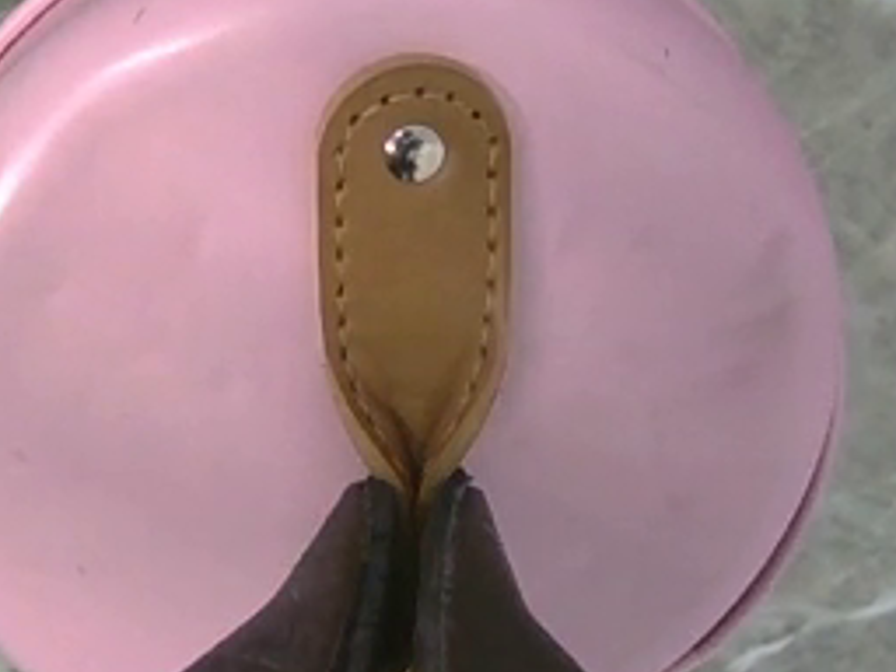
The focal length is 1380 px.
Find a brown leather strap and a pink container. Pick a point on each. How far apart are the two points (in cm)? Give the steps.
Brown leather strap: pixel (411, 232), depth ≈ 13.3 cm
Pink container: pixel (124, 453), depth ≈ 14.4 cm
Gap across the image ≈ 3.8 cm
Depth gap = 14.4 - 13.3 = 1.1 cm
Straight-line distance = √(gap across the image² + depth gap²) = √(3.8² + 1.1²) = 4.0 cm
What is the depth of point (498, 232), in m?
0.133
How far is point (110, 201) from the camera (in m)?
0.132
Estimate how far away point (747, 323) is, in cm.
14.2
